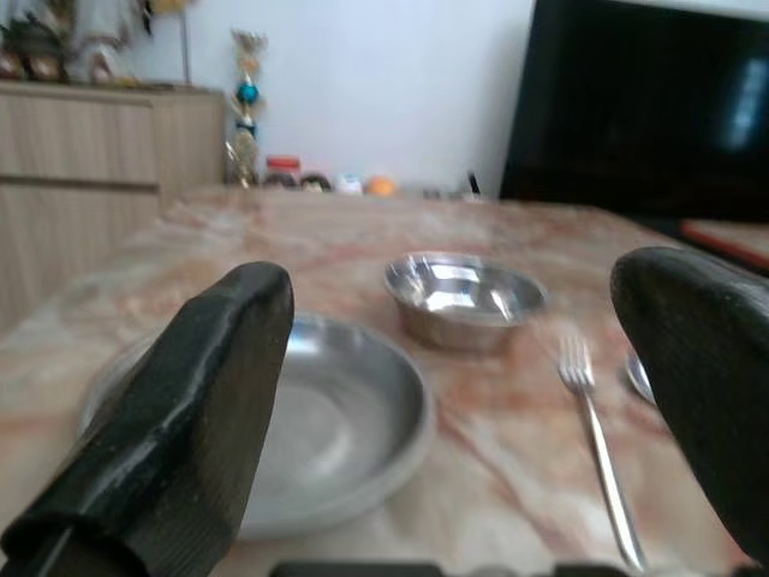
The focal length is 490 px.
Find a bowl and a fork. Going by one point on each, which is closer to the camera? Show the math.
Bowl: at (463, 296), depth ≈ 43.9 cm
Fork: at (588, 409), depth ≈ 31.9 cm
Depths: 31.9 < 43.9
Answer: fork
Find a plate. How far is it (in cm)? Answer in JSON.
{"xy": [325, 421], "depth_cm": 28.6}
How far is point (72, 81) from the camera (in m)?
0.984
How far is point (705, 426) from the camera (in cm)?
7.7
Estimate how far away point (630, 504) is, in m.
0.244
